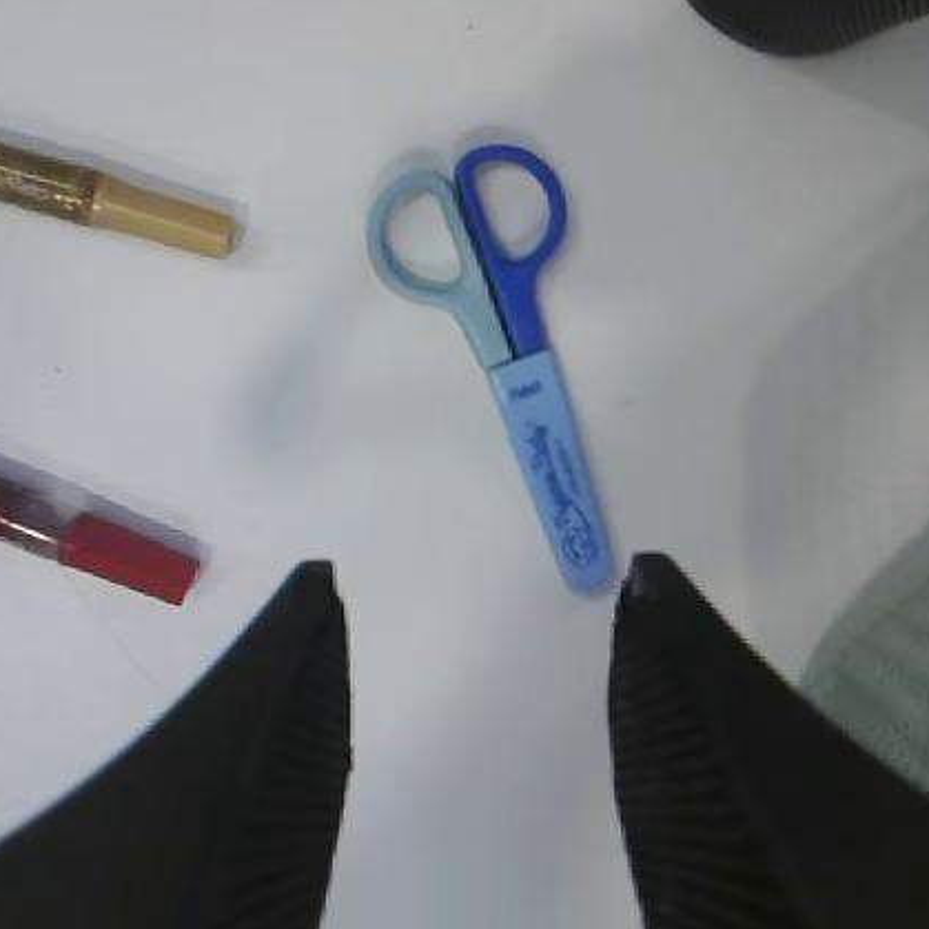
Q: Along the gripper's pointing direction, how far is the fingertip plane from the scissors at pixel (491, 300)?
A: Estimated 16.7 centimeters.
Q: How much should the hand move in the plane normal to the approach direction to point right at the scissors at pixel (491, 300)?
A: It's 0.7 centimeters to the right and 3.1 centimeters down in the gripper's frame.
